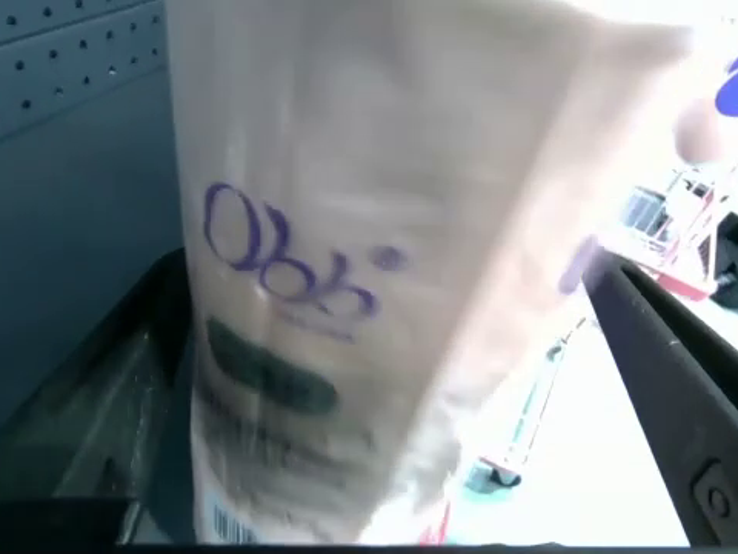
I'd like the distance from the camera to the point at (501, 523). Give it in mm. 1148 millimetres
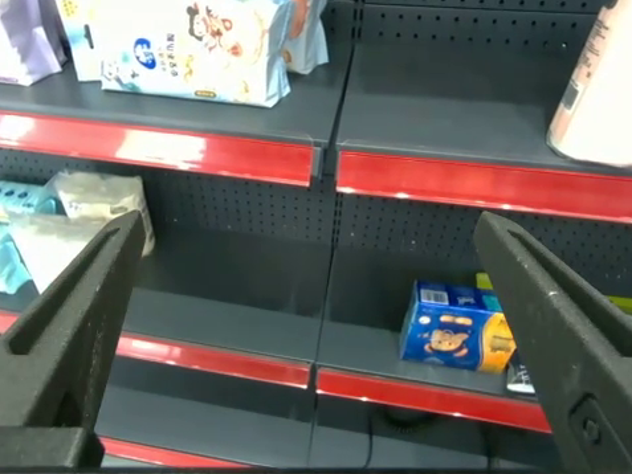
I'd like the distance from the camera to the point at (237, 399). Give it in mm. 1062 millimetres
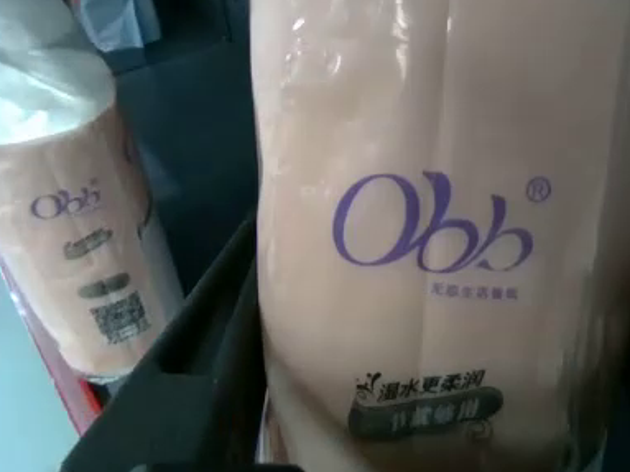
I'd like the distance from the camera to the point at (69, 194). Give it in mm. 250 millimetres
